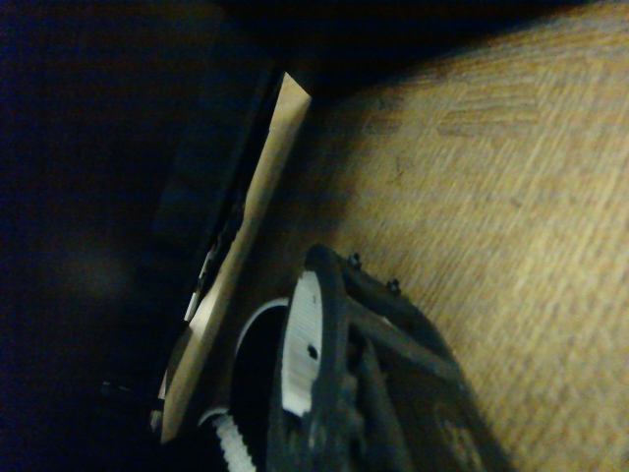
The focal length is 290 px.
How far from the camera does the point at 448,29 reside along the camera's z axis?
0.356 ft

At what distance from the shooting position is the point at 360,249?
0.115m

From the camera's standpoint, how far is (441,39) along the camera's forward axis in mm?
114

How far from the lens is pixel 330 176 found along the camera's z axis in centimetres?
16.3

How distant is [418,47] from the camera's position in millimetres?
126

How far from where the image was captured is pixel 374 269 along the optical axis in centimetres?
10.4

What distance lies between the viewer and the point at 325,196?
16.0cm
